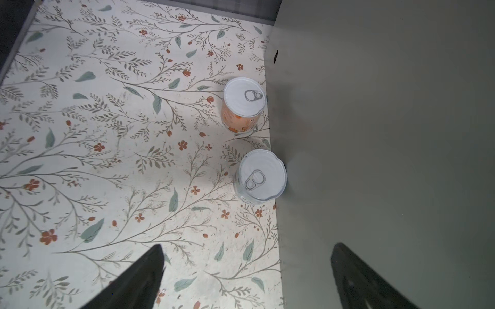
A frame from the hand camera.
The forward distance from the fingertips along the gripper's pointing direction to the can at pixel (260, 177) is one hundred fifty-five millimetres.
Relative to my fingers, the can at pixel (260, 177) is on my right.
